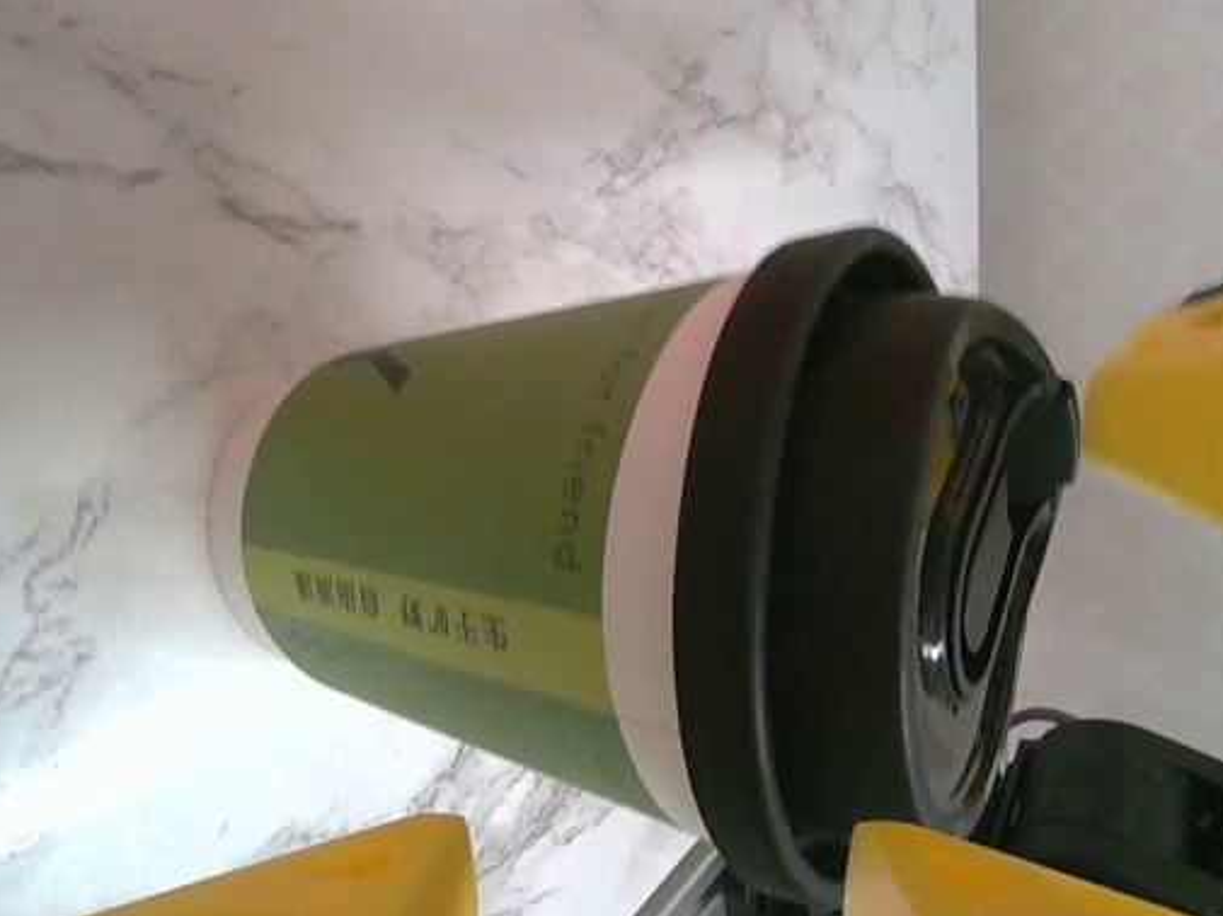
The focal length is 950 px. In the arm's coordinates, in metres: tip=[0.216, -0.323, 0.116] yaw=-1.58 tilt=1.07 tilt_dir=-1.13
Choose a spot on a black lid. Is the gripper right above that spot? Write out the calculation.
Black lid: pixel (902, 548)
Spot straight below the gripper: (101, 707)
Gap right in the picture ≈ 0.014 m
Gap up in the picture ≈ 0.032 m
Picture right, in the arm's axes = (cos(yaw), sin(yaw)) = (cos(-1.58), sin(-1.58)) = (-0.009, -1.000)
Picture up, in the arm's axes = (-sin(yaw), cos(yaw)) = (1.000, -0.009)
Move = gap right × picture right + gap up × picture up = 0.014 × (-0.009, -1.000) + 0.032 × (1.000, -0.009) = (0.032, -0.014) m
Target = tip + move = (0.216, -0.323) + (0.032, -0.014) = (0.248, -0.337) m
Length of the move = √(0.032² + (-0.014)²) = 0.035 m
Lined up (within 0.02 m)? 0.035 ≥ 0.02, so no
